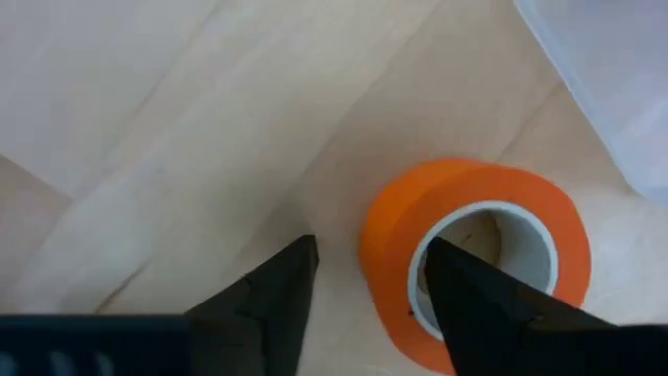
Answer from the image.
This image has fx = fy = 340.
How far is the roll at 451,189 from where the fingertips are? 1.4in.
